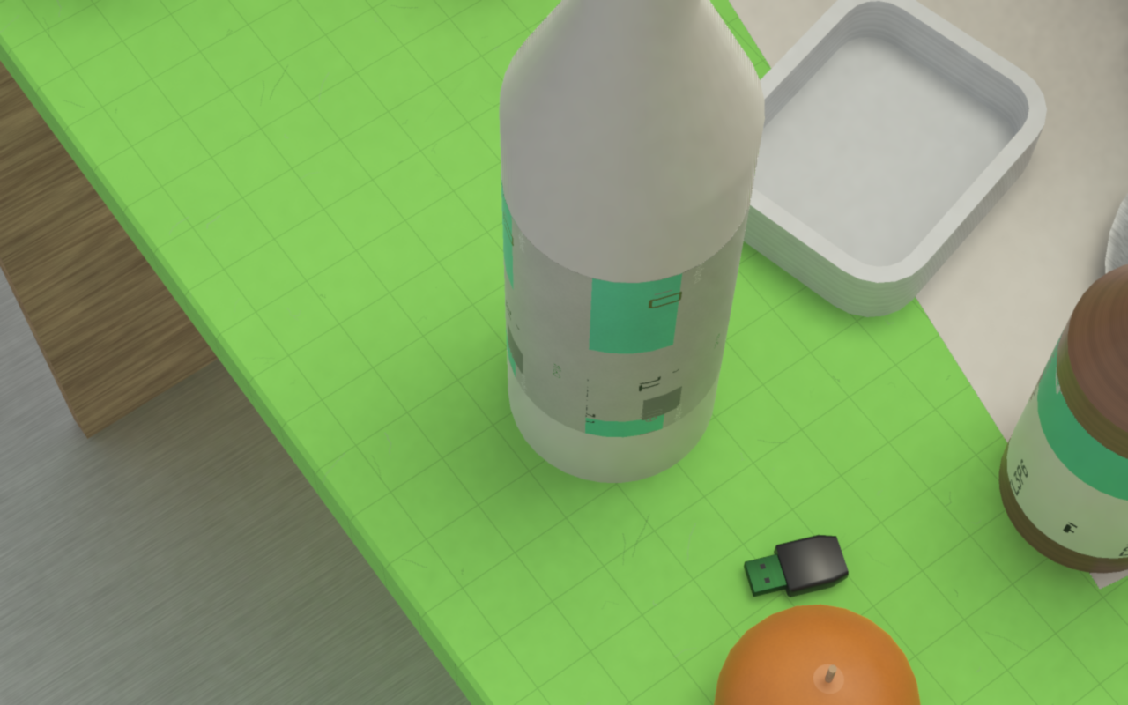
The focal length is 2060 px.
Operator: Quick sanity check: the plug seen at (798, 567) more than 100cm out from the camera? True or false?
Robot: false
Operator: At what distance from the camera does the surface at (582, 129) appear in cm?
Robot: About 55.6cm.
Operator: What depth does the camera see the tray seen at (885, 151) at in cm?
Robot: Estimated at 79.8cm.
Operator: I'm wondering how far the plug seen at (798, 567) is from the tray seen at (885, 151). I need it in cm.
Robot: Close to 17.8cm.
